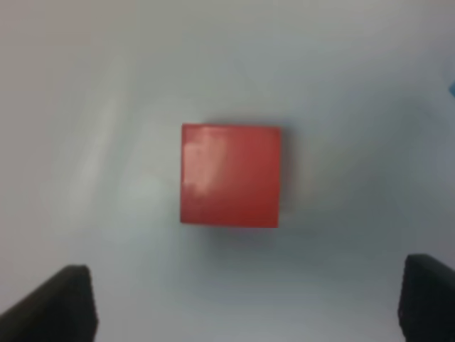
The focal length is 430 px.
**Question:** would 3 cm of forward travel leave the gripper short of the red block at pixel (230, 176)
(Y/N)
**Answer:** Y.

